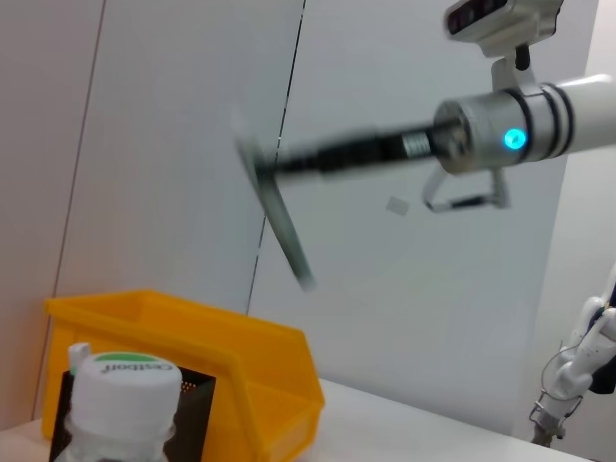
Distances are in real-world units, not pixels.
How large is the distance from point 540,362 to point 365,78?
6.449ft

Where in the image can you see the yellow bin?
[222, 348]

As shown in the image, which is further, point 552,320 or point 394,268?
point 552,320

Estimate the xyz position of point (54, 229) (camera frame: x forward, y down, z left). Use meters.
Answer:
(0.554, -0.001, 0.230)

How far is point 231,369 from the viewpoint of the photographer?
45.1cm

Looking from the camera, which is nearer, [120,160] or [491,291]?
[120,160]

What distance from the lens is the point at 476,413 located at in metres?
0.84

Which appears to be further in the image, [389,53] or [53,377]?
[389,53]

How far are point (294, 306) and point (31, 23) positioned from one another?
22.07 inches

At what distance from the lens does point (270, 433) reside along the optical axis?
0.47 m

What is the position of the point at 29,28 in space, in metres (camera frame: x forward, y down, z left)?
(0.487, -0.162, 0.222)

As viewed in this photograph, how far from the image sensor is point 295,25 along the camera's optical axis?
92.2 centimetres

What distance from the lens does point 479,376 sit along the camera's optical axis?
2.738ft

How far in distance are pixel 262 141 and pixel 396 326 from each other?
0.33 metres

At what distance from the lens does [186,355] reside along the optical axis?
1.541 feet

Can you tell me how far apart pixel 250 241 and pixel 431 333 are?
29.8cm

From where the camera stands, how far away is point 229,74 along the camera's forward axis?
0.78 meters

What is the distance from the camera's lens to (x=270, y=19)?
33.33 inches
